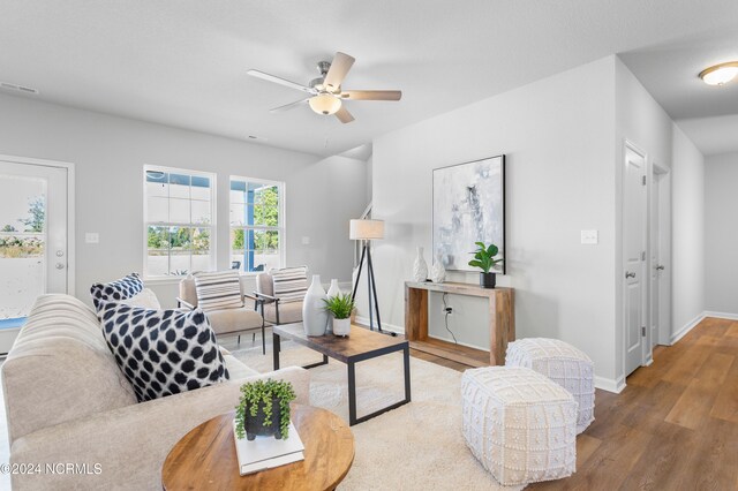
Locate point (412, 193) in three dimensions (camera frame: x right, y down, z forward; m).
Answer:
(0.56, -0.68, 4.76)

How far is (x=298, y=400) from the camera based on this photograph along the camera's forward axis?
172 centimetres

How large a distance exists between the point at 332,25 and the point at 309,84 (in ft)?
2.80

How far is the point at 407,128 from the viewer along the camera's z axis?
4.81m

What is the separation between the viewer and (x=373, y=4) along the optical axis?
2387 mm

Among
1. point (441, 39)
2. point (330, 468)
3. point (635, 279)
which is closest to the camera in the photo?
point (330, 468)

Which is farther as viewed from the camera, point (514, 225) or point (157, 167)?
point (157, 167)

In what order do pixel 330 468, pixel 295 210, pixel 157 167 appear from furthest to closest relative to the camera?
pixel 295 210
pixel 157 167
pixel 330 468

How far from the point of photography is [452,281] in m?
4.20

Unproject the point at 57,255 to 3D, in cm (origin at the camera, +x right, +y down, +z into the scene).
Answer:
(-351, 11, 415)

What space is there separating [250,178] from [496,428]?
4.95m

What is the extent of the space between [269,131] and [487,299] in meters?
3.59

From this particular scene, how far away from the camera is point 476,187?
3.95 meters

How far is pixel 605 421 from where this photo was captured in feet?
8.14

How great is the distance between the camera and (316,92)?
308 cm

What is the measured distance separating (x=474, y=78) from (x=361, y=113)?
4.64ft

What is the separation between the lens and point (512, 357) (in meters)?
2.58

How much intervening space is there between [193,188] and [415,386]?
13.4 feet

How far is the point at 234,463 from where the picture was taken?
1.10 metres

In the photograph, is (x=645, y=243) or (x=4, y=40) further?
(x=645, y=243)

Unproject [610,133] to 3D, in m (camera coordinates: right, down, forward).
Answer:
(1.97, -0.91, 3.00)

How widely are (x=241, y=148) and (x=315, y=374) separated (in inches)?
147
